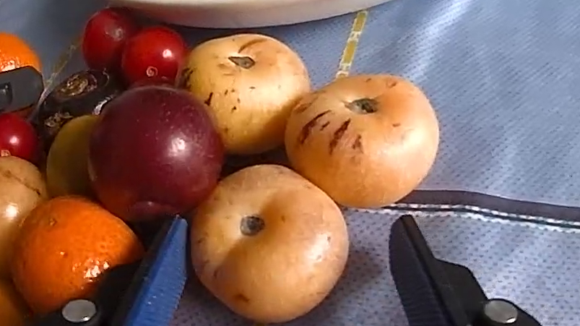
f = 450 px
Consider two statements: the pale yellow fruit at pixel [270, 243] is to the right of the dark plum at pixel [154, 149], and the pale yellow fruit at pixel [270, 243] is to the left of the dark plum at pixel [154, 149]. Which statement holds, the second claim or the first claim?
the first claim
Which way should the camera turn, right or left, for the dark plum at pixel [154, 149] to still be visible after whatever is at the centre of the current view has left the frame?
left
